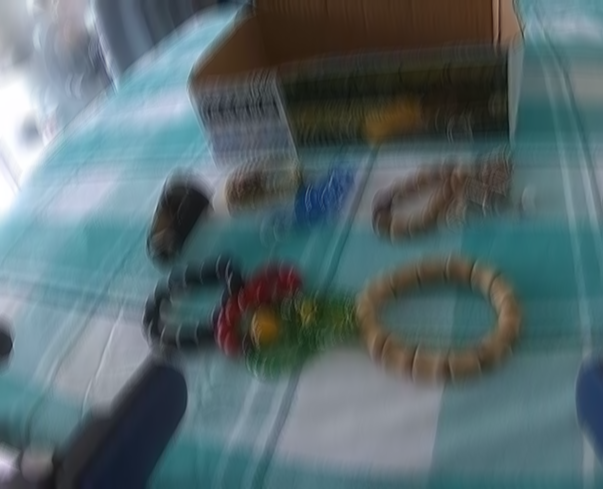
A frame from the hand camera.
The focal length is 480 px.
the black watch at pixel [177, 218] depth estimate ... 33.9 centimetres
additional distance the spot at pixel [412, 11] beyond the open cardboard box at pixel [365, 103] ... 11.1 centimetres
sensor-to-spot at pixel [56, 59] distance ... 234.0 centimetres
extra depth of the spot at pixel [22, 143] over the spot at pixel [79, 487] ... 266.2 centimetres
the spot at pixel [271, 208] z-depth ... 36.4 centimetres
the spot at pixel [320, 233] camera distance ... 33.0 centimetres
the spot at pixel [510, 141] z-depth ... 34.9 centimetres
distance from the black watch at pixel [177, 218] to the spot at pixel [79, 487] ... 27.7 centimetres
